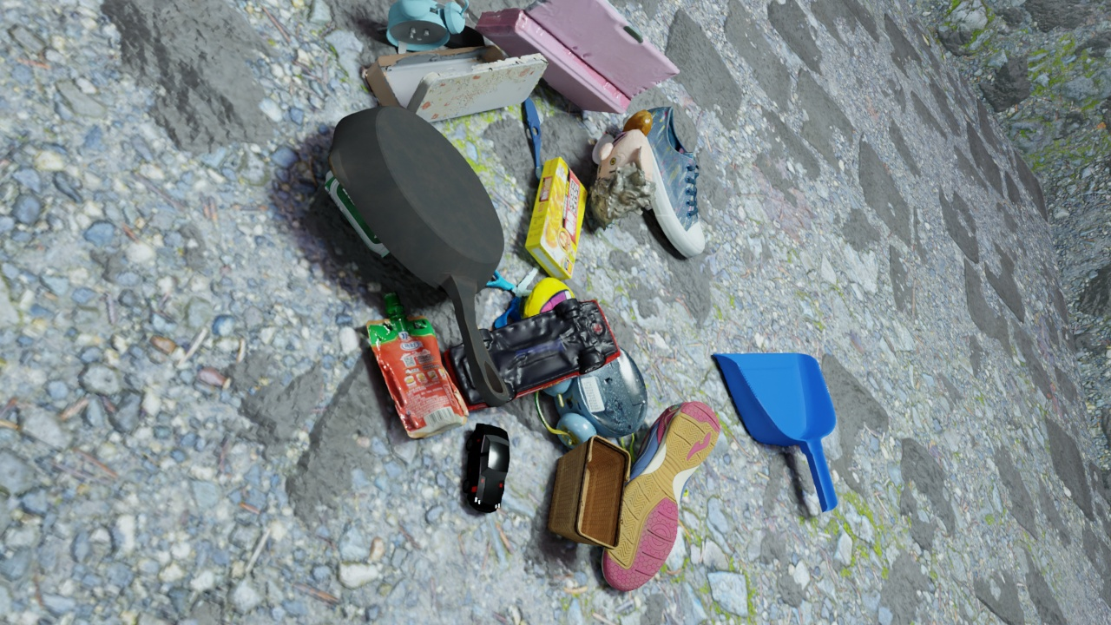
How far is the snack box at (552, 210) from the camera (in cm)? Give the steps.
Edges: (565, 161), (544, 270)
True span across the view ≈ 14.3 cm
Span in the image = √((565 − 544)² + (270 − 161)²) = 111 px
Focal length ≈ 800 px
Distance from the camera = focal length × true span / span in the image = 800 × 14.3 / 111 = 103.1 cm
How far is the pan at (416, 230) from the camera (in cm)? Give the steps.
Edges: (334, 131), (511, 395)
True span across the view ≈ 32.5 cm
Span in the image = √((511 − 334)² + (395 − 131)²) = 318 px
Distance from the camera = focal length × true span / span in the image = 800 × 32.5 / 318 = 81.8 cm
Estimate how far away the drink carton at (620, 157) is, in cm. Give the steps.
Edges: (600, 137), (653, 197)
True span across the view ≈ 11.8 cm
Span in the image = √((653 − 600)² + (197 − 137)²) = 80 px
Distance from the camera = focal length × true span / span in the image = 800 × 11.8 / 80 = 118.0 cm
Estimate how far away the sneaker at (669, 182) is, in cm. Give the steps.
Edges: (665, 106), (684, 256)
True span across the view ≈ 22.6 cm
Span in the image = √((684 − 665)² + (256 − 106)²) = 151 px
Distance from the camera = focal length × true span / span in the image = 800 × 22.6 / 151 = 119.7 cm
